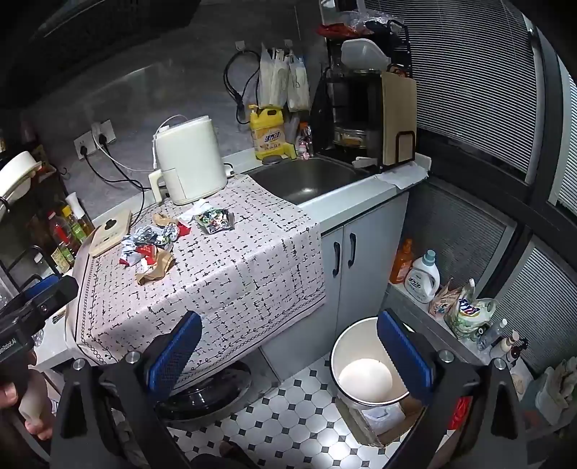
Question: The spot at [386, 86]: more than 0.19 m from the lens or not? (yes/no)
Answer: yes

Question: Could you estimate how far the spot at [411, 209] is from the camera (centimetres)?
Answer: 85.1

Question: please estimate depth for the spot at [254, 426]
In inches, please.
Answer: 33.1

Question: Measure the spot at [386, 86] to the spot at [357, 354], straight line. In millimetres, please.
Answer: 800

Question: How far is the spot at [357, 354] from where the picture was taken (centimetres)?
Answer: 60.6

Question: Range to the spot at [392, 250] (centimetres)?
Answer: 82.0

